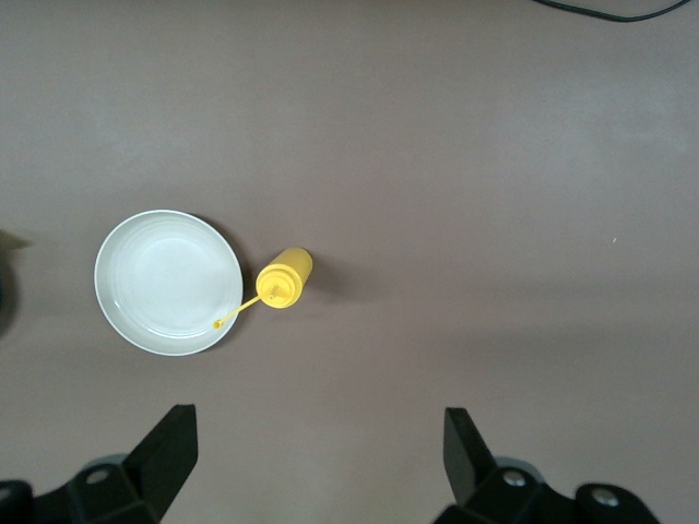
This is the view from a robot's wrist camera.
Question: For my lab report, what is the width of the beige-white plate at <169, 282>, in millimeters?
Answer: 199 mm

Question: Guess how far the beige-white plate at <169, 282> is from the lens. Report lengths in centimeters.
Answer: 57.8 cm

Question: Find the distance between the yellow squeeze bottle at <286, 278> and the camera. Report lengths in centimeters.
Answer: 43.3 cm

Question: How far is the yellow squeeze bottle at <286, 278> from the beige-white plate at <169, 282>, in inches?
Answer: 9.2 in

